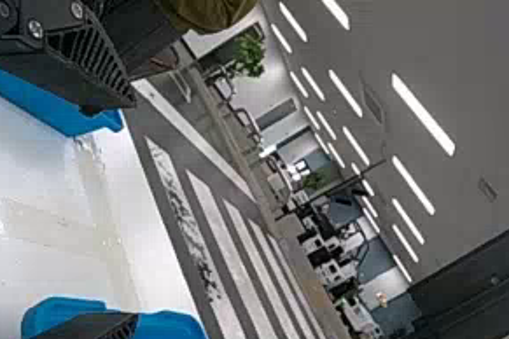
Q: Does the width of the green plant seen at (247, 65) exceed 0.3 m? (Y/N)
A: Y
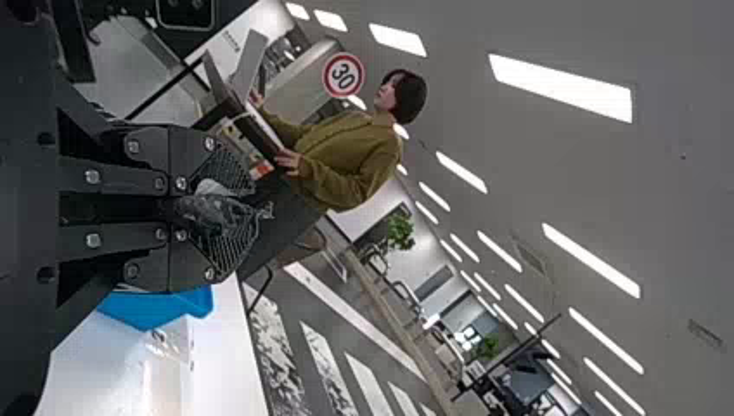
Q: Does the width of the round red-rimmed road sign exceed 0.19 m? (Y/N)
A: Y
